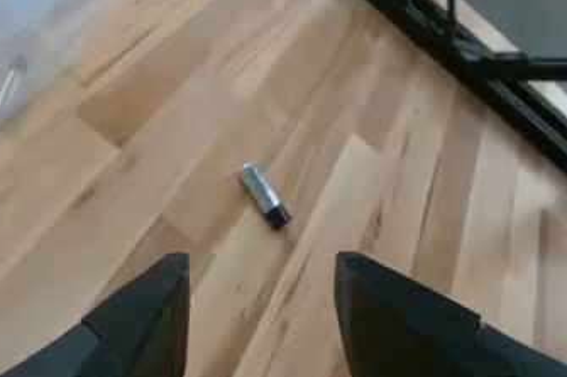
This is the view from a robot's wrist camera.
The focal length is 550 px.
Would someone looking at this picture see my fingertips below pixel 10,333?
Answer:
No
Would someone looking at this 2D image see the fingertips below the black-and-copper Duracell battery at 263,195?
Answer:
Yes
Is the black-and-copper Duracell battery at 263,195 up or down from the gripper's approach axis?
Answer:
Down
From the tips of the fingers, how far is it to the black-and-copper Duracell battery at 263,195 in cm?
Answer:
Approx. 26.8 cm
